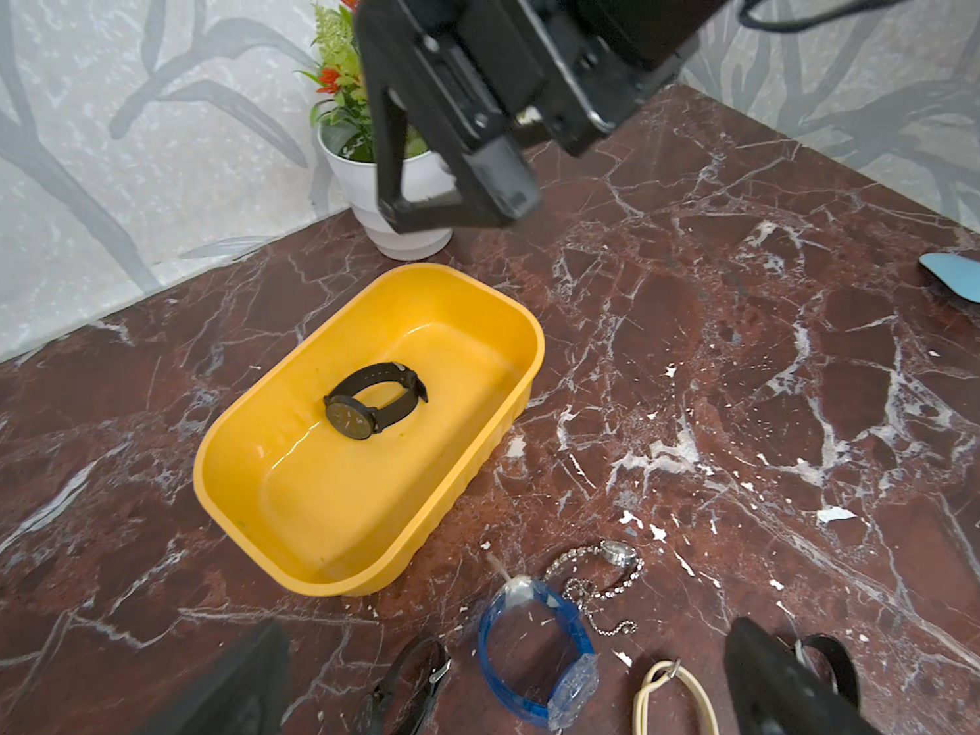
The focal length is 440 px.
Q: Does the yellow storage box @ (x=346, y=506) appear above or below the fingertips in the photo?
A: Above
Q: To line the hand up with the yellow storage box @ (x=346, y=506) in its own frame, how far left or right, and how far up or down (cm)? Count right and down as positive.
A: [-12.5, 13.7]
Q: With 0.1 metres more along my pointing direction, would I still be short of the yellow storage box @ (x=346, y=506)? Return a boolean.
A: True
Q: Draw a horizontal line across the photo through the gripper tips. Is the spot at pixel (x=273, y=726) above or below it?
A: Below
